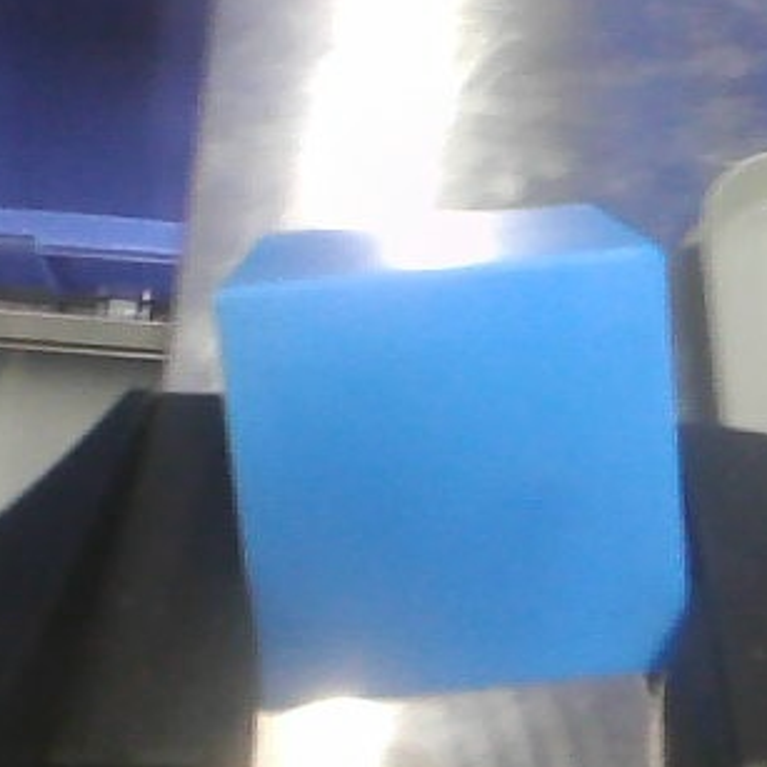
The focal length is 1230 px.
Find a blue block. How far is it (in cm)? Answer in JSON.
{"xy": [453, 445], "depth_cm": 9.3}
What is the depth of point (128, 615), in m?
0.09
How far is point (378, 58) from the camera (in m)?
0.38
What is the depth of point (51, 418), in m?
1.05
